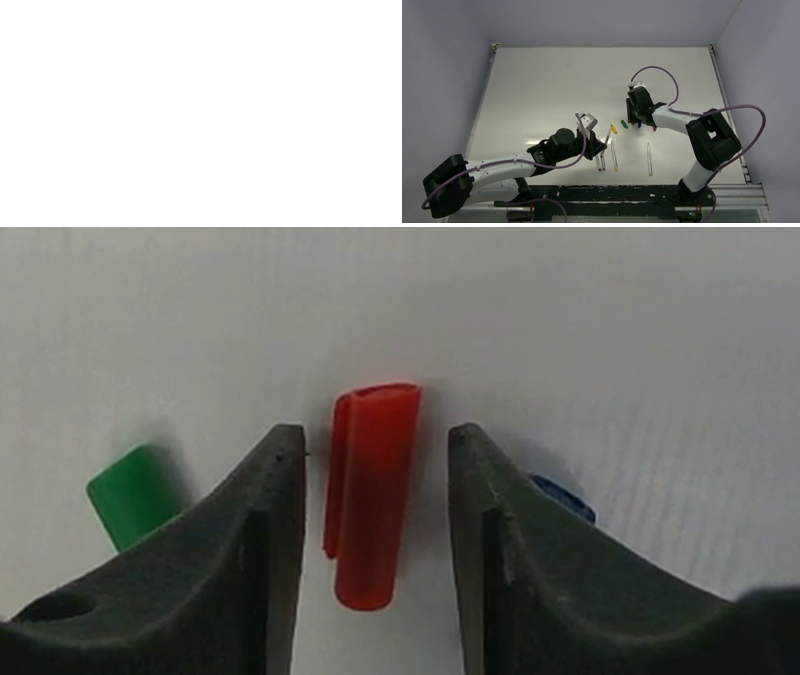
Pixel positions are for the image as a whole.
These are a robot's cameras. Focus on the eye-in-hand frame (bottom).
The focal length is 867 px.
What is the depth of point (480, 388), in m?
0.15
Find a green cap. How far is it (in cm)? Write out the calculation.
Pixel: (131, 496)
Edges: (99, 517), (169, 476)
Span in pixels = sqrt((169 - 99)^2 + (517 - 476)^2) = 81 px
Physical span: about 1.4 cm
Distance = focal length * physical span / span in pixels = 867 * 1.4 / 81 = 15.0 cm
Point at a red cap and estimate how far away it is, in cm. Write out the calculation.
Pixel: (372, 496)
Edges: (328, 491), (407, 499)
Span in pixels = sqrt((407 - 328)^2 + (499 - 491)^2) = 79 px
Physical span: about 1.4 cm
Distance = focal length * physical span / span in pixels = 867 * 1.4 / 79 = 15.4 cm
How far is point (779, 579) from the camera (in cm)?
15.8
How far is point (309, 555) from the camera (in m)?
0.16
